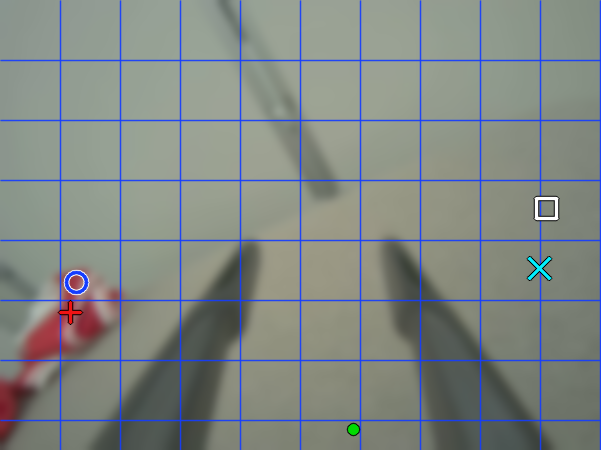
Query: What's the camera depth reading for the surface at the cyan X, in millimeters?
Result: 209 millimeters
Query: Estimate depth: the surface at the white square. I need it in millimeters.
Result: 248 millimeters
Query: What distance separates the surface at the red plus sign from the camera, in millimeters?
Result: 465 millimeters
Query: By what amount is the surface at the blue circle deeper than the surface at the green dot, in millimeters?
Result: 284 millimeters
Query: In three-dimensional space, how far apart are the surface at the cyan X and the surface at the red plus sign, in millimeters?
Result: 584 millimeters
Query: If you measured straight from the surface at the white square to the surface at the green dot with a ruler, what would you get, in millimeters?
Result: 231 millimeters
